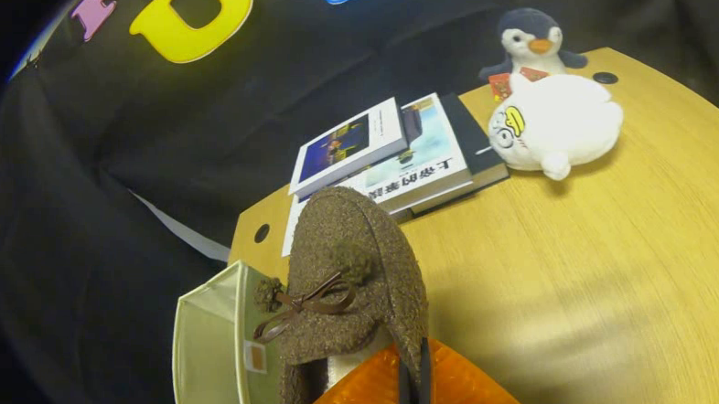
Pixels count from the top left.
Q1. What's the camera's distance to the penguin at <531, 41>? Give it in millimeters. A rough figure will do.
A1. 323 millimeters

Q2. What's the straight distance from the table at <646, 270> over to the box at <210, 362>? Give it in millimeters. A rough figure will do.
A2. 634 millimeters

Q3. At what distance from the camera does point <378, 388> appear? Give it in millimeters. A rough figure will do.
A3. 94 millimeters

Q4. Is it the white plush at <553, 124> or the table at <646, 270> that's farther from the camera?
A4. the white plush

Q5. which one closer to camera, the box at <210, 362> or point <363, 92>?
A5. the box at <210, 362>

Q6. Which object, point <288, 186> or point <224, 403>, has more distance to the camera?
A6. point <288, 186>

